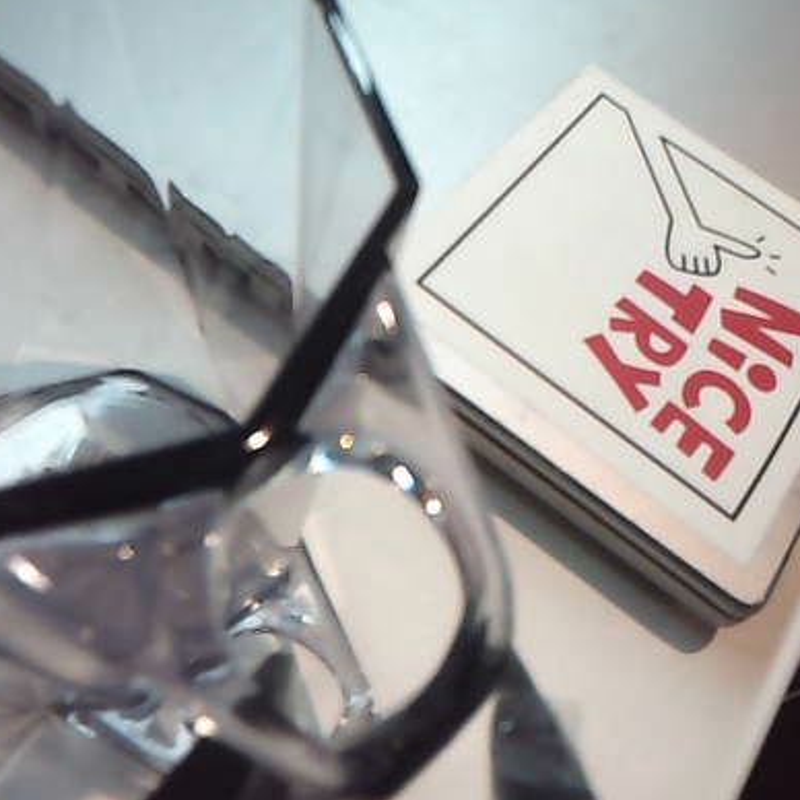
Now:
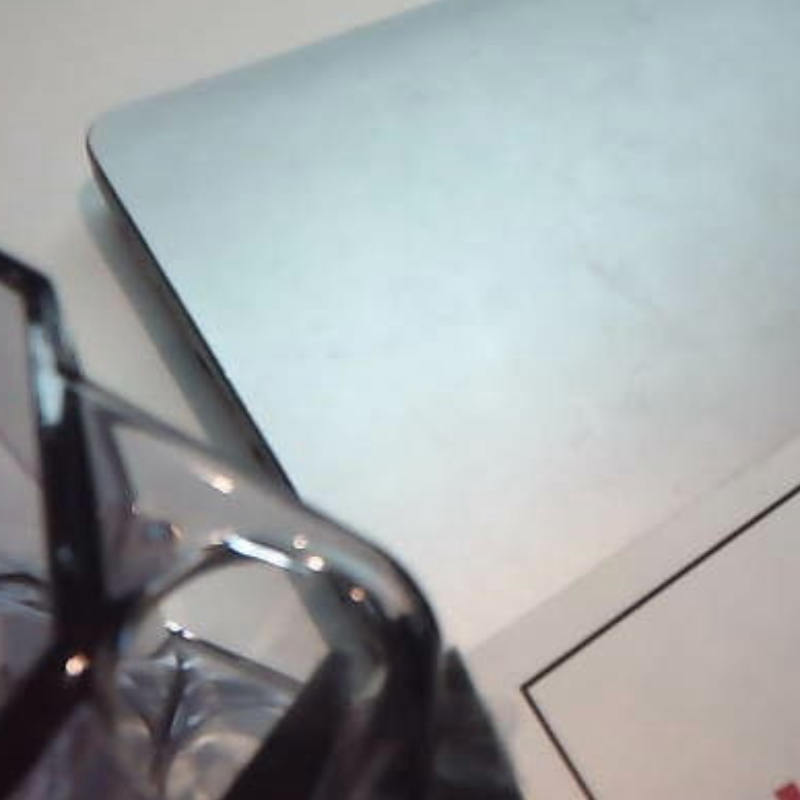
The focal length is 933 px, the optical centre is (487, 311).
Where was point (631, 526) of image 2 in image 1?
[463, 167]
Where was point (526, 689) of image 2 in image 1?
[421, 282]
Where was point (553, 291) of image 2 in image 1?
[347, 17]
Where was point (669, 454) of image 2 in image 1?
[476, 115]
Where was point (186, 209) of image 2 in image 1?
out of view
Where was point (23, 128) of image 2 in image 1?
out of view
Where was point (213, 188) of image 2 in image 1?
out of view
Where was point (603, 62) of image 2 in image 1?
out of view
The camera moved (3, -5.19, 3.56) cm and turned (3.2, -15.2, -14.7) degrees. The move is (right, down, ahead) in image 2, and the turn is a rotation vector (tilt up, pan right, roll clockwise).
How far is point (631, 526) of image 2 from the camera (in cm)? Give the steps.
Match in image 1: (463, 167)
Lens distortion: small
With the camera's turn undone = (463, 167) rotated by (-3.2, 15.2, 14.7) degrees = (744, 247)
Shift in y = 247 - 526 = -279 px
Pixels from centre = 247 - 311 = -64 px
Depth = (focal length * move down - pixels from centre * move ahead) / shift = (933 * (-5.19) - (-64) * 3.56) / (-279) = (-4842.27 - (-227.84)) / (-279) = -4614.43 / (-279) = 16.5 cm
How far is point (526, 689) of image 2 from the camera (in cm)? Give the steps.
Match in image 1: (421, 282)
Lens distortion: small
With the camera's turn undone = (421, 282) rotated by (-3.2, 15.2, 14.7) degrees = (671, 350)
Shift in y = 350 - 689 = -339 px
Pixels from centre = 350 - 311 = 39 px
Depth = (focal length * move down - pixels from centre * move ahead) / shift = (933 * (-5.19) - 39 * 3.56) / (-339) = (-4842.27 - 138.84) / (-339) = -4981.11 / (-339) = 14.7 cm
